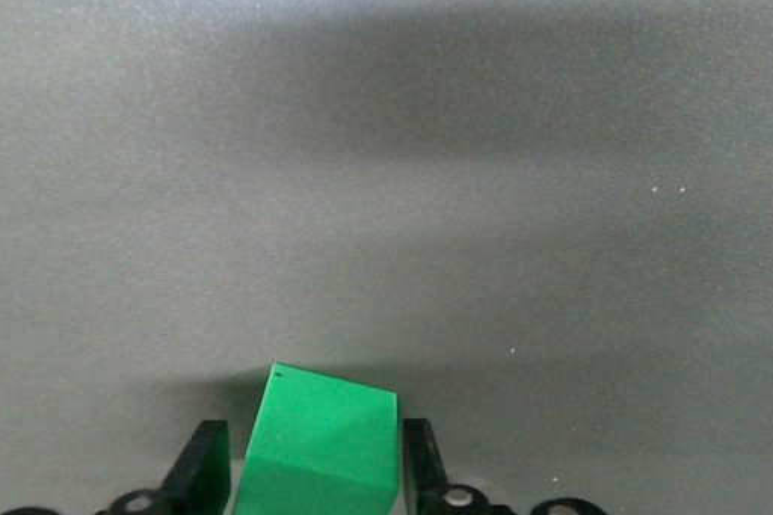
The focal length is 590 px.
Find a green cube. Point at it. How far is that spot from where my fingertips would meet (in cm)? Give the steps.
Where the fingertips would meet: at (316, 477), depth: about 16.4 cm
Green cube: at (317, 482), depth: about 12.7 cm
Forward = object depth - fingertip depth = 12.7 - 16.4 = -3.7 cm
Right of the fingertips: about 0.3 cm
Down from the fingertips: about -1.3 cm
Straight-line distance = sqrt(forward^2 + right^2 + down^2) = sqrt((-3.7)^2 + 0.3^2 + (-1.3)^2) = 3.9 cm
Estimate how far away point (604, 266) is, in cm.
13.7
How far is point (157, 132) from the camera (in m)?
0.130
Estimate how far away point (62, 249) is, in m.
0.142
